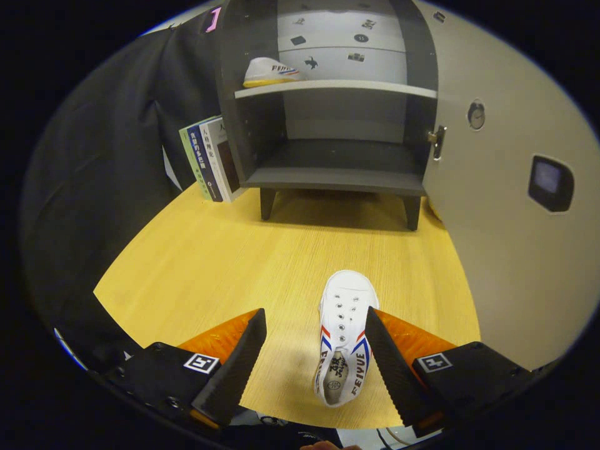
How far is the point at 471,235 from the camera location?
15.5cm

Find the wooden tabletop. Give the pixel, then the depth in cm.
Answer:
(215,262), 38.8 cm

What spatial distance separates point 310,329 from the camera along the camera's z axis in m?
0.26

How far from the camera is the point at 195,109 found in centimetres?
62.5

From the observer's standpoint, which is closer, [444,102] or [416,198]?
[444,102]

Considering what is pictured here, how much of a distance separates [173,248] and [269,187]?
30.1cm

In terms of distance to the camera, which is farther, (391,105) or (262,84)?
(391,105)

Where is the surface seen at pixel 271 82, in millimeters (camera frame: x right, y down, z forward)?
(-54, -268, 256)

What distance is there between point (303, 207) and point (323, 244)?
144mm

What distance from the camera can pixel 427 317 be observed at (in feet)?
0.79

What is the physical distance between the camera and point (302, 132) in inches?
22.96

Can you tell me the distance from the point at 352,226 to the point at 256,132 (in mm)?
305

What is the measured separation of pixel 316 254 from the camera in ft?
1.25

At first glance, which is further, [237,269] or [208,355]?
[237,269]

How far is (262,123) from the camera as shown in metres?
0.40

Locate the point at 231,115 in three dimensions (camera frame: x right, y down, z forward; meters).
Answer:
(-0.119, -0.210, 0.283)

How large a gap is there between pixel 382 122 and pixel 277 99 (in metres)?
0.31

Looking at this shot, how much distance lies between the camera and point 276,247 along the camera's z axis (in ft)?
1.33
